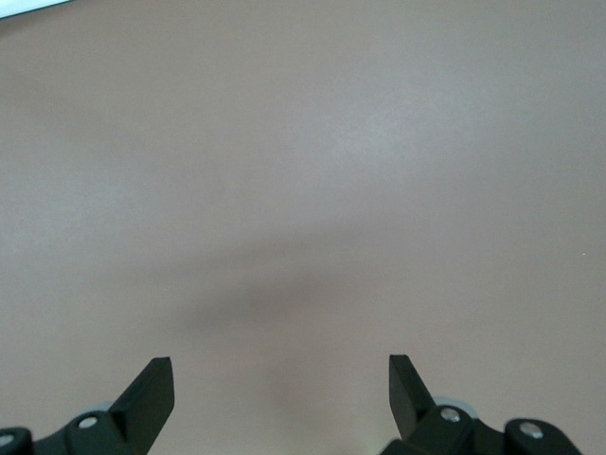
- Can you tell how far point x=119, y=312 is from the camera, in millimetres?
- Maybe 684mm.
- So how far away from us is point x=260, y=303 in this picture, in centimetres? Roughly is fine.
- Somewhere near 67cm.
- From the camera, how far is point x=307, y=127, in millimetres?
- I'd say 622mm.
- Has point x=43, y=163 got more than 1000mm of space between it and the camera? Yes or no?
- no
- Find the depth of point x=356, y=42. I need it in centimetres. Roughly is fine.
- That's 60cm.
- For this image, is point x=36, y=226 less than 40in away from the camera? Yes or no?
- yes
